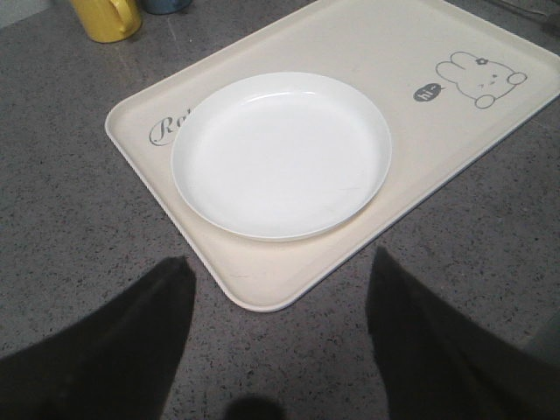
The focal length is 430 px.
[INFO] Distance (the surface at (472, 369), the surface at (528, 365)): 0.9 centimetres
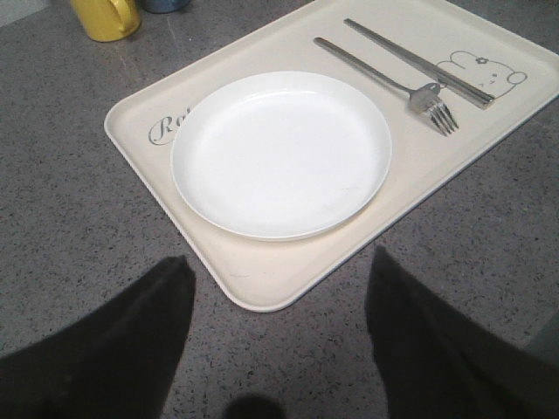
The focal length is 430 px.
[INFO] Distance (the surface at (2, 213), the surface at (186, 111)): 18.3 centimetres
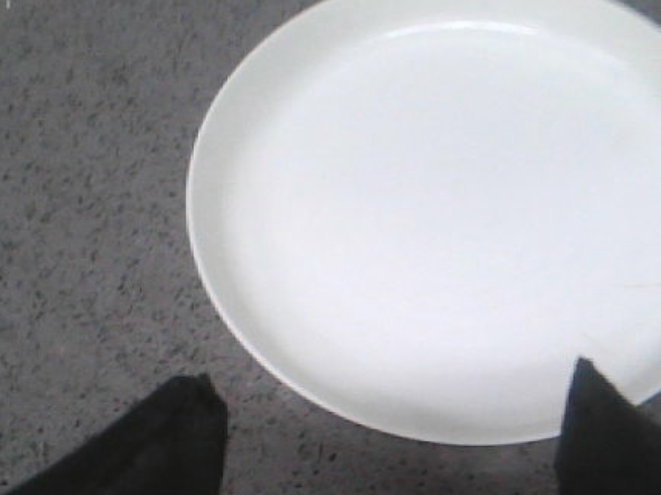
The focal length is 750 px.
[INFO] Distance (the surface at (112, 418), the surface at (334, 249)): 8.9 centimetres
